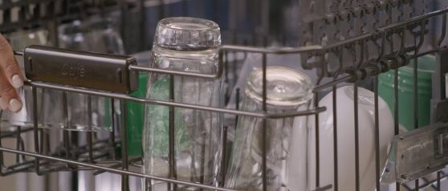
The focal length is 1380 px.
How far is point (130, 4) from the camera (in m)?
1.699
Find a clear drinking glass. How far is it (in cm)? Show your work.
Pixel: (82, 103)
Edges: (72, 129), (95, 18)
Span in the image = sqrt((95 - 72)^2 + (129 - 18)^2) = 113 px
Physical span: about 12.2 cm
Depth = focal length * physical span / span in the image = 1380 * 12.2 / 113 = 149.0 cm
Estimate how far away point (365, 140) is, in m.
1.179
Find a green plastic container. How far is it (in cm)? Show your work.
Pixel: (136, 117)
Edges: (132, 156), (141, 72)
Span in the image = sqrt((141 - 132)^2 + (156 - 72)^2) = 84 px
Physical span: about 8.7 cm
Depth = focal length * physical span / span in the image = 1380 * 8.7 / 84 = 142.9 cm
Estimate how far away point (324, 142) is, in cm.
117.2
